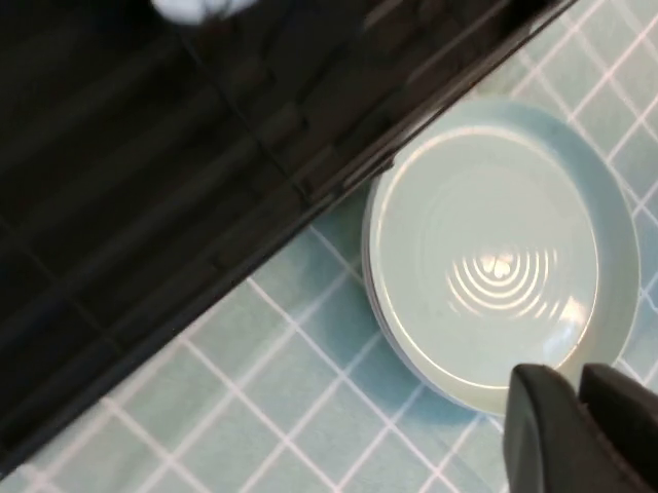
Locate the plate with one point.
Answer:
[499,248]

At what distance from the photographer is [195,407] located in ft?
1.159

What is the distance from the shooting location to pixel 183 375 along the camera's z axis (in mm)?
354

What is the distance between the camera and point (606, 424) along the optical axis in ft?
0.336

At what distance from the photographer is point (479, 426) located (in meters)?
0.408

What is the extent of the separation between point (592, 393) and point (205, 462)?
0.924ft

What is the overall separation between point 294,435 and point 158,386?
83mm

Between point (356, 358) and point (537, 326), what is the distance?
13.3 cm

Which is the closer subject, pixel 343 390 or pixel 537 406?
pixel 537 406

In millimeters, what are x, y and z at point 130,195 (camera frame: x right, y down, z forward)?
(-105, -30, 327)

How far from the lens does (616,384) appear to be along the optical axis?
10.4 cm

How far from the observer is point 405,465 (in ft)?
1.268

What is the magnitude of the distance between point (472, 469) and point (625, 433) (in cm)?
32.5

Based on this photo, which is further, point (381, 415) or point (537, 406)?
point (381, 415)

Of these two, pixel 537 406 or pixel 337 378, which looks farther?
pixel 337 378

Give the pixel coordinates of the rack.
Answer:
(155,154)

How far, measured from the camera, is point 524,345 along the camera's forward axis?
423 millimetres

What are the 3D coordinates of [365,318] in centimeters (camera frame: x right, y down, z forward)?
(2.1, 4.2, 39.5)

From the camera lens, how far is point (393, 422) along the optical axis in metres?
0.389
